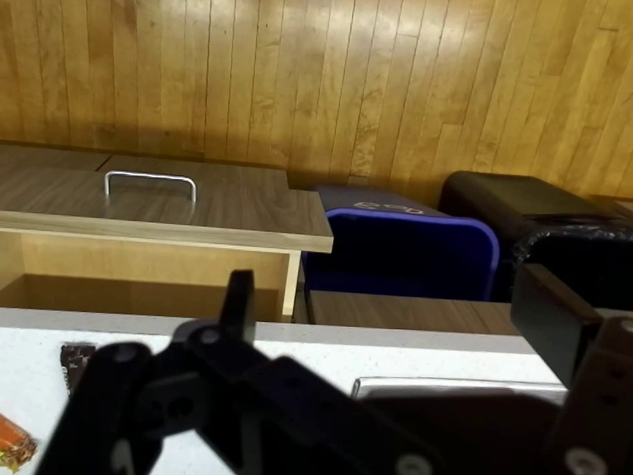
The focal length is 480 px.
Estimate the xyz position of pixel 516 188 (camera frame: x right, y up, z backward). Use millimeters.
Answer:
(505, 125, -1245)

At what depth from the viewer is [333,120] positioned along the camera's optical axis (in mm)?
1288

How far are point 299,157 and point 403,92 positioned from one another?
1.061ft

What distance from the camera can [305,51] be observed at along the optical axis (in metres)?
1.21

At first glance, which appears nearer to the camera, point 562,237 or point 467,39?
point 562,237

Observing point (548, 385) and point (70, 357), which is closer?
point (70, 357)

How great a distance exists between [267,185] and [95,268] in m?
0.53

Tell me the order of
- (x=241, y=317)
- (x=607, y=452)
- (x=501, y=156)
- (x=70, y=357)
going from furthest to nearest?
(x=501, y=156), (x=70, y=357), (x=241, y=317), (x=607, y=452)

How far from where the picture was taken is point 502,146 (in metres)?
1.38

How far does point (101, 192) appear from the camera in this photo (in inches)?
22.12

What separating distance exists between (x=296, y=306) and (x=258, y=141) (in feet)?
2.33

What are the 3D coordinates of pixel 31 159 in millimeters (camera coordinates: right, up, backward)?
(-650, 178, -1065)

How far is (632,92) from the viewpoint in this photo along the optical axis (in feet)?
4.48

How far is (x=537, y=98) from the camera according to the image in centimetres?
133.6

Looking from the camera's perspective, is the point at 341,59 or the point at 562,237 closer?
the point at 562,237

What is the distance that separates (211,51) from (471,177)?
757mm

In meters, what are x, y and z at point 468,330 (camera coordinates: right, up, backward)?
(0.207, -0.127, -0.670)

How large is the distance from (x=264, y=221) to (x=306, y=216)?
0.06m

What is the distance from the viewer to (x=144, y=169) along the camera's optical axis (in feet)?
3.59

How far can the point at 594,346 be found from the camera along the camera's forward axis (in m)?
0.10

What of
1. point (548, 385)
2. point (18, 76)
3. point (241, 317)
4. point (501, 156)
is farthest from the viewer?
point (501, 156)

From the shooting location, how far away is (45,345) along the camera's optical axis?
0.50 m

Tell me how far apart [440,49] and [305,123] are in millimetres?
392
